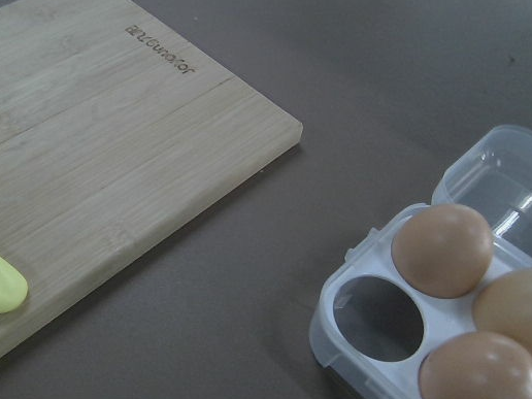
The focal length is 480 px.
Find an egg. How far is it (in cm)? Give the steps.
Pixel: (441, 252)
Opposite edges: (410, 284), (480, 214)
Apparent size = sqrt((480 - 410)^2 + (284 - 214)^2) = 99 px
Actual size: about 4.5 cm
Depth = focal length * actual size / apparent size = 480 * 4.5 / 99 = 21.8 cm
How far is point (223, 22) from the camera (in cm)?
40.4
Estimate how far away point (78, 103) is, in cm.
31.2
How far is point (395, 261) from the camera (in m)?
0.234
